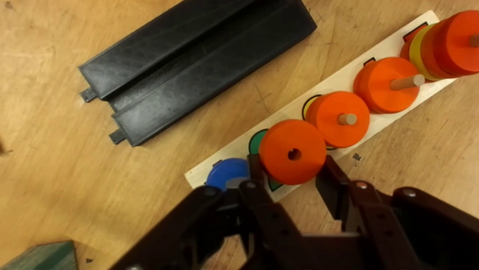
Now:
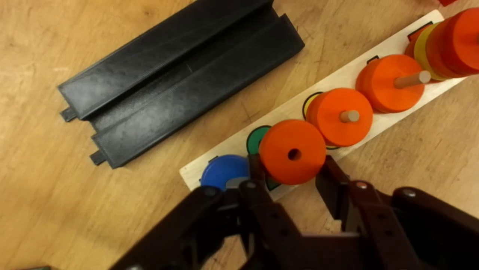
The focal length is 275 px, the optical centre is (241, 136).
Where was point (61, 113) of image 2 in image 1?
[81, 93]
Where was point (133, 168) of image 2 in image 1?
[150, 147]
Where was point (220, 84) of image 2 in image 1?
[234, 65]
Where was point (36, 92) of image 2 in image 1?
[56, 74]
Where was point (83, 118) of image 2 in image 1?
[102, 98]
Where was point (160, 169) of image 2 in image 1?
[176, 148]
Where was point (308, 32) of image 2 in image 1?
[320, 14]
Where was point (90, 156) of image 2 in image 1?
[110, 135]
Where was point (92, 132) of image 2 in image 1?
[111, 112]
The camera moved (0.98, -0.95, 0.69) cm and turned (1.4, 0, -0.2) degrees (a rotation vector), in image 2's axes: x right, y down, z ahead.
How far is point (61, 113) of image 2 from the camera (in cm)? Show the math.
Match in image 1: (81, 93)
Lens distortion: small
Without the rotation = (81, 93) rotated by (-1.4, 0, 0.2) degrees = (82, 99)
Parallax in x = 82 - 61 = 21 px
Pixels from centre = 82 - 241 = -159 px
Depth = (focal length * move right - pixels from centre * move ahead) / parallax = (275 * 0.98 - (-159) * 0.69) / 21 = (269.5 - (-109.71)) / 21 = 379.21 / 21 = 18.1 cm
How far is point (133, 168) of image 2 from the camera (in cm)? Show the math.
Match in image 1: (150, 147)
Lens distortion: small
Without the rotation = (150, 147) rotated by (-1.4, 0, 0.2) degrees = (150, 153)
Parallax in x = 150 - 133 = 17 px
Pixels from centre = 150 - 241 = -91 px
Depth = (focal length * move right - pixels from centre * move ahead) / parallax = (275 * 0.98 - (-91) * 0.69) / 17 = (269.5 - (-62.79)) / 17 = 332.29 / 17 = 19.5 cm
